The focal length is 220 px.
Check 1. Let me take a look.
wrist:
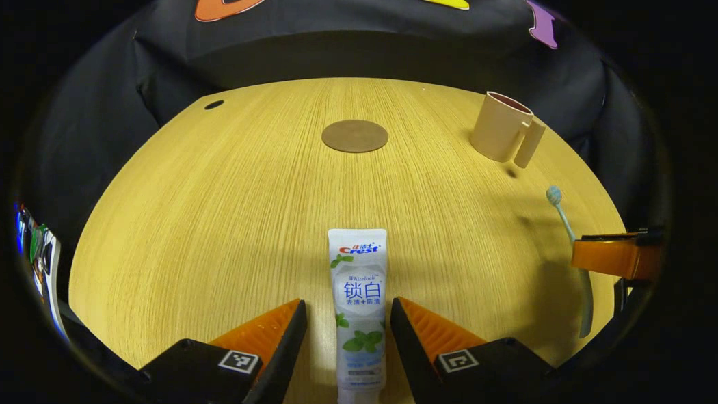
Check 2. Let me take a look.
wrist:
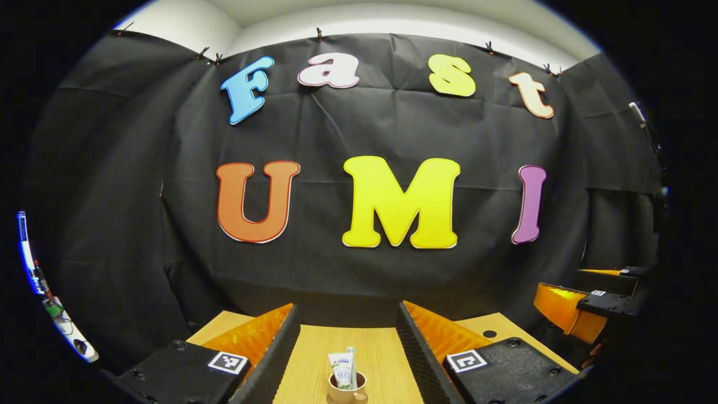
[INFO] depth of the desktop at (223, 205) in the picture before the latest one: 19.7cm
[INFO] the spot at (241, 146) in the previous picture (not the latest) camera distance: 27.5cm
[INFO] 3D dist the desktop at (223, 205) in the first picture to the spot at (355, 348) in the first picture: 19.3cm
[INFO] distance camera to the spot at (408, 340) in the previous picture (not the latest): 9.5cm
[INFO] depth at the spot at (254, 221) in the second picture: 67.4cm
